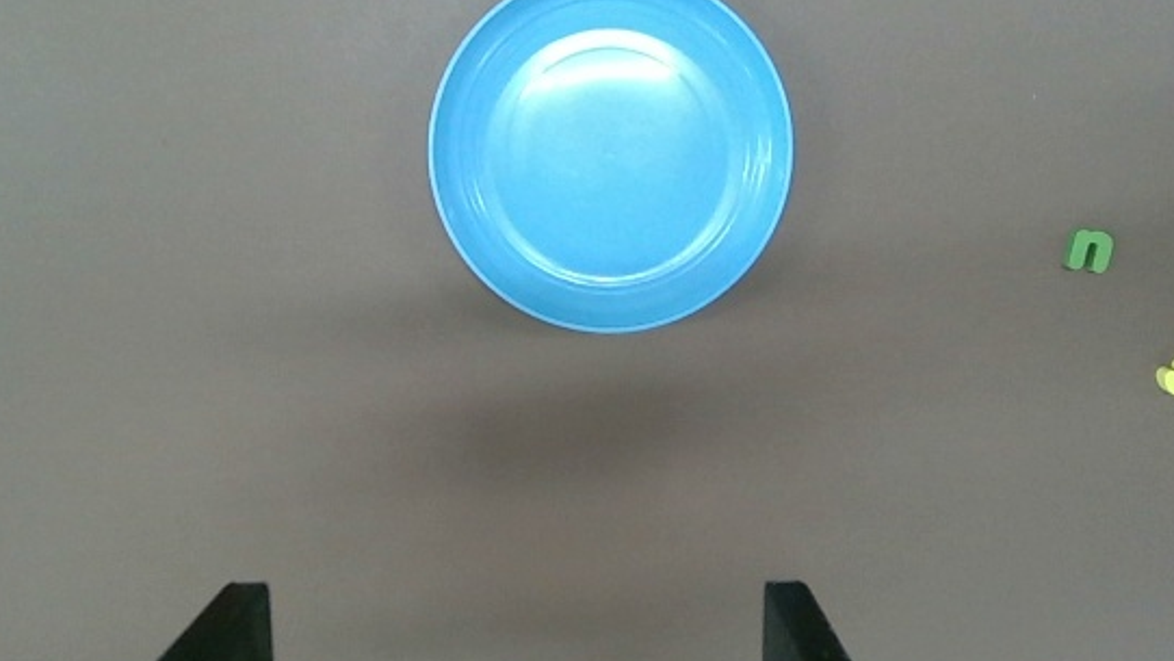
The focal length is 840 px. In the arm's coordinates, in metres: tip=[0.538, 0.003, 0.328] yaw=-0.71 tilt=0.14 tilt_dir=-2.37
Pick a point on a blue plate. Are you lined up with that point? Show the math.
Blue plate: at (611, 120)
Where the gripper would land: (560, 263)
Offset right in the image ≈ 0.030 m
Offset up in the image ≈ 0.080 m
Image right, in the arm's axes = (cos(yaw), sin(yaw)) = (cos(-0.71), sin(-0.71)) = (0.758, -0.652)
Image up, in the arm's axes = (-sin(yaw), cos(yaw)) = (0.652, 0.758)
Move = offset right * image right + offset up * image up = 0.030 * (0.758, -0.652) + 0.080 * (0.652, 0.758) = (0.075, 0.041) m
Goal = tip + move = (0.538, 0.003) + (0.075, 0.041) = (0.613, 0.044) m
Distance to move = sqrt(0.075^2 + 0.041^2) = 0.085 m
Lined up (within 0.02 m)? 0.085 >= 0.02, so no
